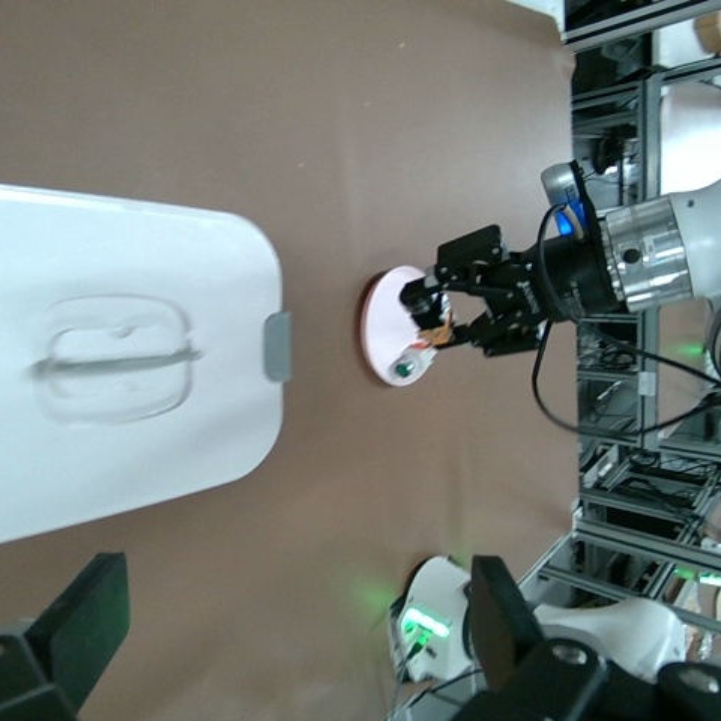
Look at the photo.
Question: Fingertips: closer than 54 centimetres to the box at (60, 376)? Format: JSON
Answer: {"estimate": true}

